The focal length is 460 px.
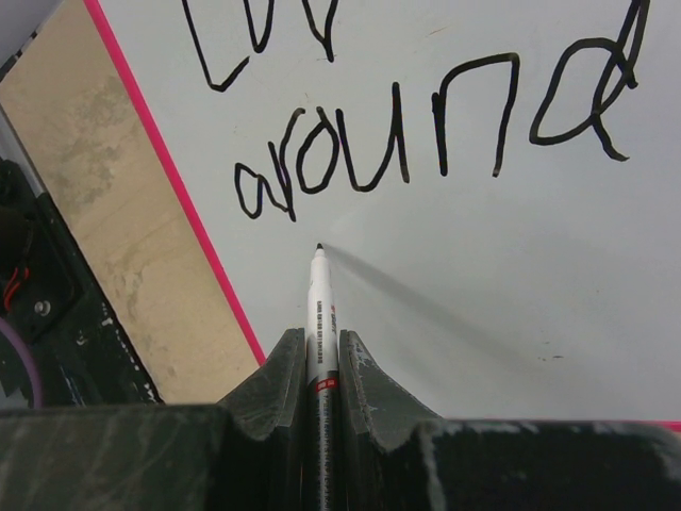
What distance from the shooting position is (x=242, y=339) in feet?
1.080

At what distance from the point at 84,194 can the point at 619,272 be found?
1.424 ft

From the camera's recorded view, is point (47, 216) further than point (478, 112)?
Yes

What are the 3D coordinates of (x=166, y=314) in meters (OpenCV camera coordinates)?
(-0.137, 0.047, 0.360)

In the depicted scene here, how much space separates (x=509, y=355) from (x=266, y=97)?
0.476ft

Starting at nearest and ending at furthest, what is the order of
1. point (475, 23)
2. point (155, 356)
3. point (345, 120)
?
point (475, 23) < point (345, 120) < point (155, 356)

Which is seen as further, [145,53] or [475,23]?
[145,53]

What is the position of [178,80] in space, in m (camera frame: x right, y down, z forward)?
(-0.063, -0.068, 0.179)

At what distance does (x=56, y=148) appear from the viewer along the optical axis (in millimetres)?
457

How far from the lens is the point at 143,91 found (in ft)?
0.611

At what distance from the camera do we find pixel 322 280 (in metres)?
0.174

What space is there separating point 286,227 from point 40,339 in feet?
1.067

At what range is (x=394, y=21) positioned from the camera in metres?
0.150

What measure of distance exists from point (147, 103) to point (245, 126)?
45 mm

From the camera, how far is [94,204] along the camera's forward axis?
0.419m

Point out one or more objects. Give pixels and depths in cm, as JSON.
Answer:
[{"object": "white marker", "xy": [320, 303], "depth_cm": 15.7}]

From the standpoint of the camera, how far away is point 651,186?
15.1cm

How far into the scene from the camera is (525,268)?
17.8 cm
